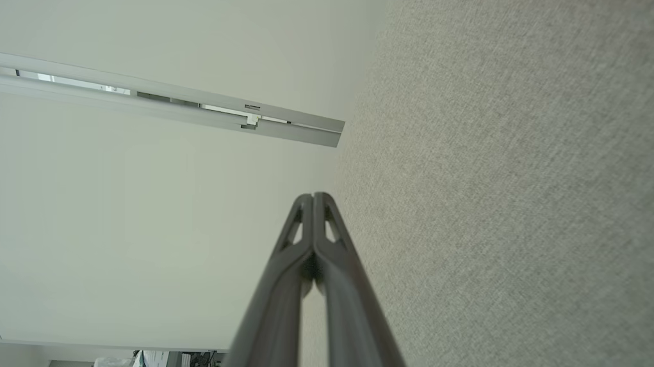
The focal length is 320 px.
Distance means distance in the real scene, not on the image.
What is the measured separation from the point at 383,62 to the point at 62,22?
0.646m

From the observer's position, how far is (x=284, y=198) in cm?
87.8

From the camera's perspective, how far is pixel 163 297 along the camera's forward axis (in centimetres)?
103.1

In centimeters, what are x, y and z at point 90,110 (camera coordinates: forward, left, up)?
(66.4, 53.7, 16.5)

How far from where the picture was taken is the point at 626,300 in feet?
0.399

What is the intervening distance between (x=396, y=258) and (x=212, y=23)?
0.596m

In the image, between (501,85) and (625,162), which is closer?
(625,162)

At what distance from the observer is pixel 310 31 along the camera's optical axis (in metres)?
0.655

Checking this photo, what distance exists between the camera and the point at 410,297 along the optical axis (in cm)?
23.4

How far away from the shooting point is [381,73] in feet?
1.161

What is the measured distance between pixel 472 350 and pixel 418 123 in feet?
0.528

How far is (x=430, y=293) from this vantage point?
0.216 meters

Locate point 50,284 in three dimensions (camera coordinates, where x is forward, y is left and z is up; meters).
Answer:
(0.921, 0.882, -0.326)

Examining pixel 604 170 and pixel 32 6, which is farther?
pixel 32 6

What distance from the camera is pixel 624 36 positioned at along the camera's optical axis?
0.430ft

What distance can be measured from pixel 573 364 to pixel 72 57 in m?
0.851

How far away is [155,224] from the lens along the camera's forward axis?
2.826 ft

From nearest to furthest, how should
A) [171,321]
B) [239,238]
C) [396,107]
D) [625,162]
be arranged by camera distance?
1. [625,162]
2. [396,107]
3. [239,238]
4. [171,321]

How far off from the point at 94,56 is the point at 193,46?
0.678ft

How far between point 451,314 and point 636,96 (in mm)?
141

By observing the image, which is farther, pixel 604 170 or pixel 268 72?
pixel 268 72

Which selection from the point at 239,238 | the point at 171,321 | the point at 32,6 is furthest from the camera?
the point at 171,321

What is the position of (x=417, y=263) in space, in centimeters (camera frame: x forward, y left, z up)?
(23.3, -6.4, -5.7)
